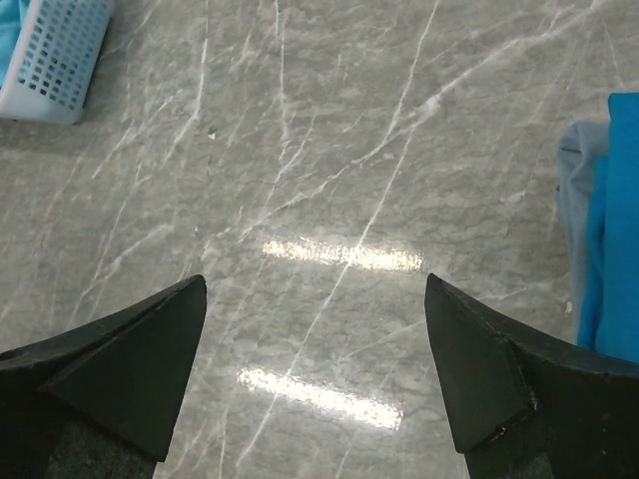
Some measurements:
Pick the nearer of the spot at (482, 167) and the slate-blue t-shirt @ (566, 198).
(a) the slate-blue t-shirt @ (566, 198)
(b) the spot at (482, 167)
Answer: a
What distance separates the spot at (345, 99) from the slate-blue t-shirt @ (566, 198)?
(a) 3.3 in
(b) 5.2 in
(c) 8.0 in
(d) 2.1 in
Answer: c
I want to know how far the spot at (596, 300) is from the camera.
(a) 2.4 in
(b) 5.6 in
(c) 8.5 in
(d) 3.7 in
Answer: c
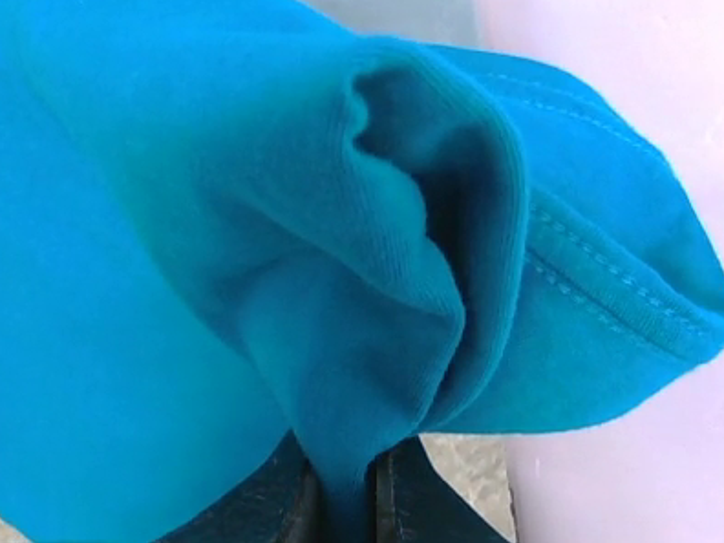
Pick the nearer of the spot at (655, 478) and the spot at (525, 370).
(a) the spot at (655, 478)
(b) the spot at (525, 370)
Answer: b
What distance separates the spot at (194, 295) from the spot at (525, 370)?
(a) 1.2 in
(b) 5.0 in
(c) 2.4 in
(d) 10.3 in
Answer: c
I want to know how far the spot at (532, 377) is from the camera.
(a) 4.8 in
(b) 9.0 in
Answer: a
